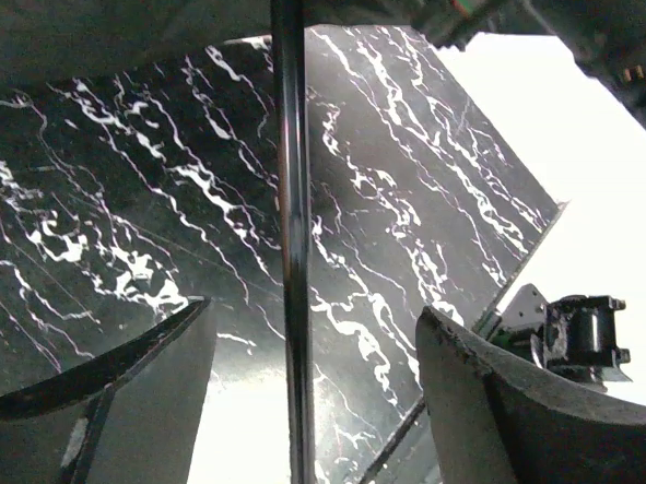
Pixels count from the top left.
Comparing the spot at (86, 176) with the spot at (532, 370), the object at greater depth is the spot at (86, 176).
Comparing the spot at (595, 224) with the spot at (563, 308), the object at greater depth is the spot at (595, 224).
Comparing the spot at (372, 125) with the spot at (278, 244), the object at greater depth is the spot at (372, 125).
The distance between the camera and the spot at (331, 245) comes out to 491 mm.
